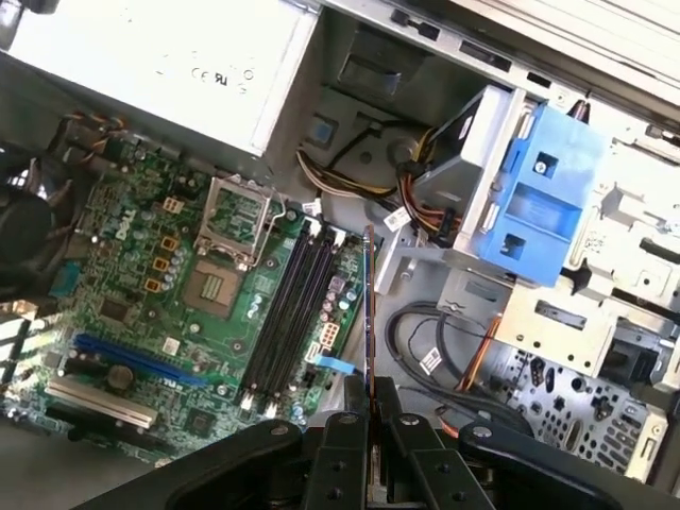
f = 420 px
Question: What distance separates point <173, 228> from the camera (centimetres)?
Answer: 34.5 cm

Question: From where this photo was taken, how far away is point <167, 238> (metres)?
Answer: 0.339 m

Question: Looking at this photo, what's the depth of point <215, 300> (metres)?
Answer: 0.349 m

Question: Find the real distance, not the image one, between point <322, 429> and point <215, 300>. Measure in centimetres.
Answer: 25.3 cm

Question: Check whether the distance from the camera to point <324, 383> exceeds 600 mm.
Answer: No

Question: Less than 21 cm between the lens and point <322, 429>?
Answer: Yes

